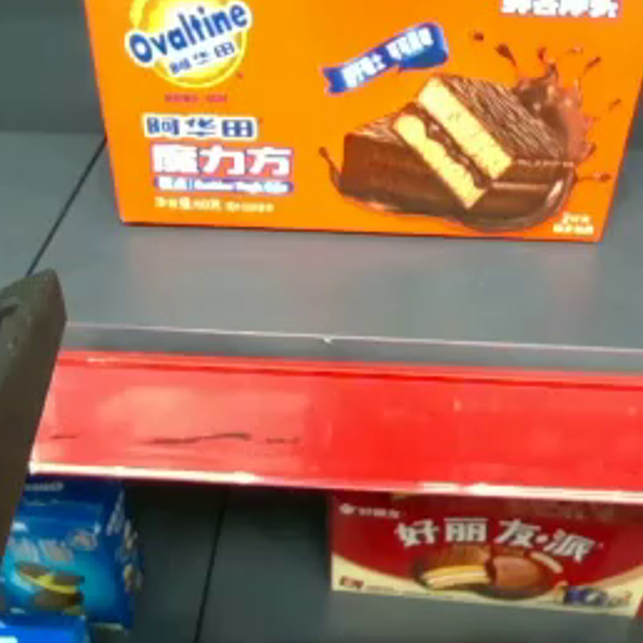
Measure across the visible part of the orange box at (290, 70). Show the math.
True span ~ 17.0 cm
Edges: (95, 65), (640, 79)
Apparent span = sqrt((640 - 95)**2 + (79 - 65)**2) = 545 px
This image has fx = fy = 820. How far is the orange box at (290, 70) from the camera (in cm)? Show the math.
Depth = focal length * true span / apparent span = 820 * 17.0 / 545 = 25.6 cm
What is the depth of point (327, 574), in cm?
64.3
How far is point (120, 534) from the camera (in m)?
0.59
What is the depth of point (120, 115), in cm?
27.0
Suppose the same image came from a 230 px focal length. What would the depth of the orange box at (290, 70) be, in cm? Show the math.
Depth = focal length * true span / apparent span = 230 * 17.0 / 545 = 7.2 cm
